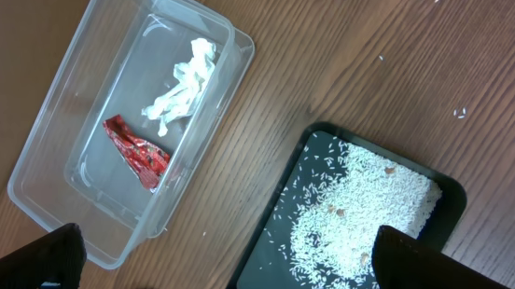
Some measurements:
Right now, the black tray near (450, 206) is 0.36m from the gripper tips.
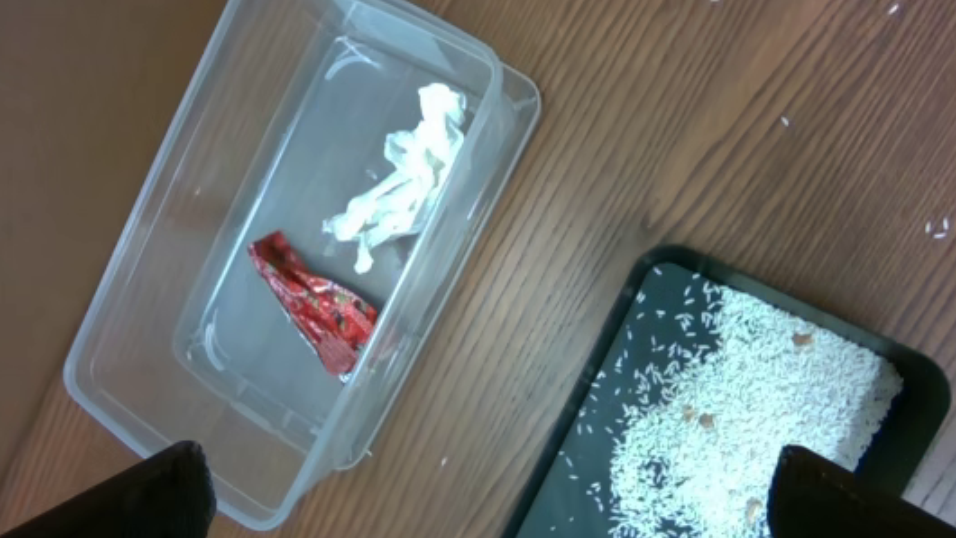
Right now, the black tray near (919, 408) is 0.36m from the gripper tips.
